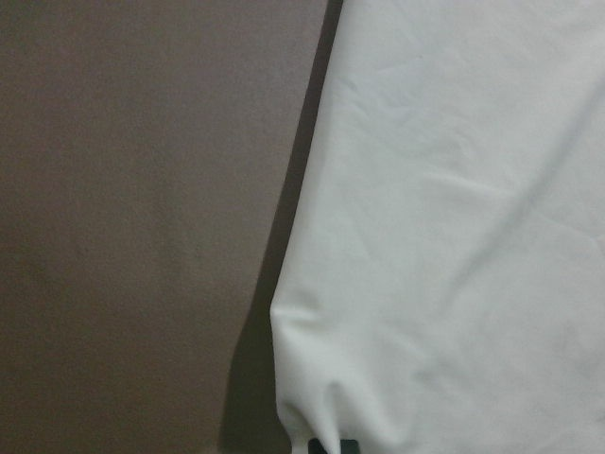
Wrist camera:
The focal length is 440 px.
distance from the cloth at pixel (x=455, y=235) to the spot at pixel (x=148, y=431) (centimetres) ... 15
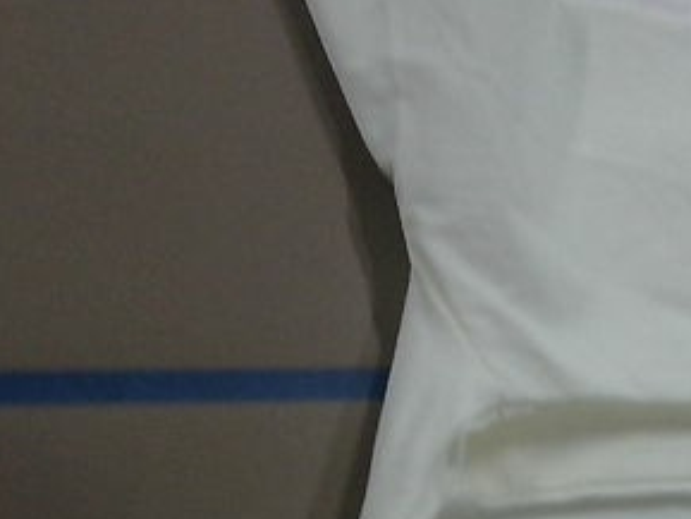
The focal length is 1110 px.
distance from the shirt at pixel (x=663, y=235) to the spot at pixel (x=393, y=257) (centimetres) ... 9
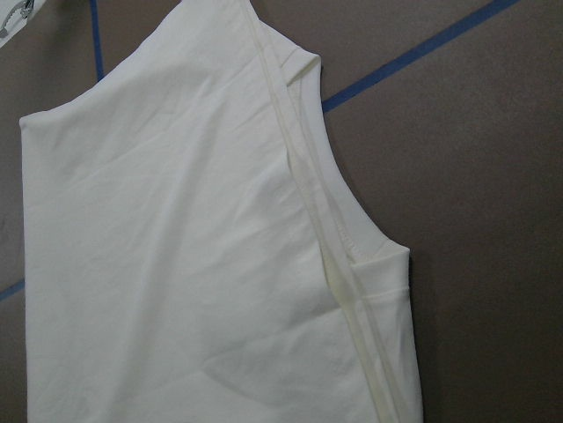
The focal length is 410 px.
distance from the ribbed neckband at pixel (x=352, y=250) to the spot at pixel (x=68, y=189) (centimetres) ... 32
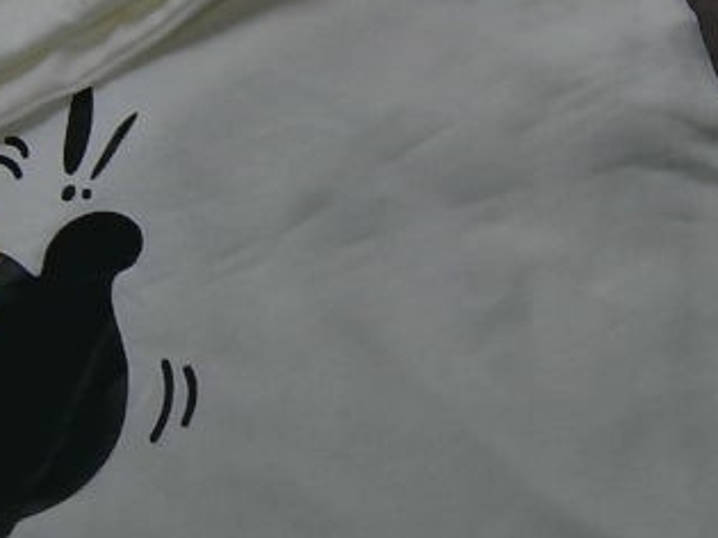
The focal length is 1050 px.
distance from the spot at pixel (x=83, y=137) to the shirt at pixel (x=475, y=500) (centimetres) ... 15
